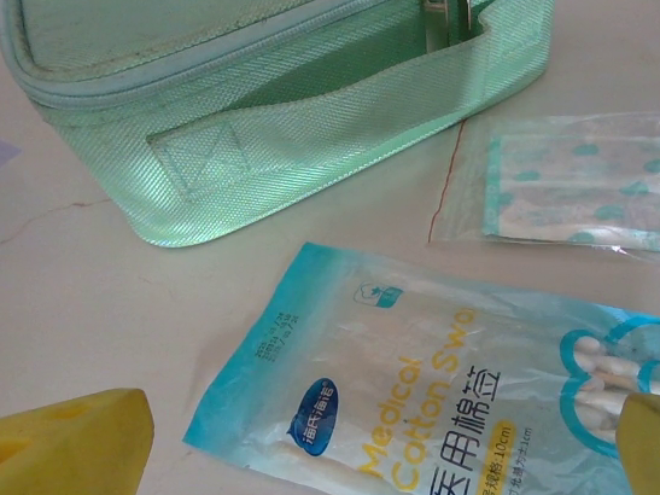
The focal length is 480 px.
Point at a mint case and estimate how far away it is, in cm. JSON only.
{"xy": [274, 89], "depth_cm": 18.1}
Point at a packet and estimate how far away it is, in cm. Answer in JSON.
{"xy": [406, 403], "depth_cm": 14.7}
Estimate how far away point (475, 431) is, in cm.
13.7
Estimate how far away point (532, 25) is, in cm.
23.1
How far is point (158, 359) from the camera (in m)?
0.19
